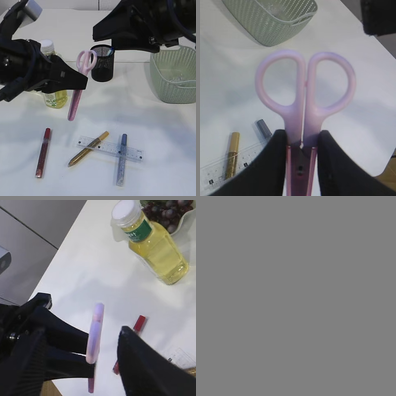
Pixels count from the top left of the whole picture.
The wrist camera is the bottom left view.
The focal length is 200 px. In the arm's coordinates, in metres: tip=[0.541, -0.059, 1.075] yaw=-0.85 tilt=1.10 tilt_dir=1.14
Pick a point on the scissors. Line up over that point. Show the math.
Scissors: at (94, 331)
Spot straight below the gripper: (193, 377)
Offset right in the image ≈ -0.009 m
Offset up in the image ≈ 0.009 m
Image right, in the arm's axes = (cos(yaw), sin(yaw)) = (cos(-0.85), sin(-0.85)) = (0.660, -0.751)
Image up, in the arm's axes = (-sin(yaw), cos(yaw)) = (0.751, 0.660)
Move = offset right · image right + offset up · image up = -0.009 · (0.660, -0.751) + 0.009 · (0.751, 0.660) = (0.001, 0.013) m
Goal = tip + move = (0.541, -0.059) + (0.001, 0.013) = (0.542, -0.046) m
Length of the move = √(0.001² + 0.013²) = 0.013 m
Lined up already (within 0.02 m)? 0.013 < 0.02, so yes
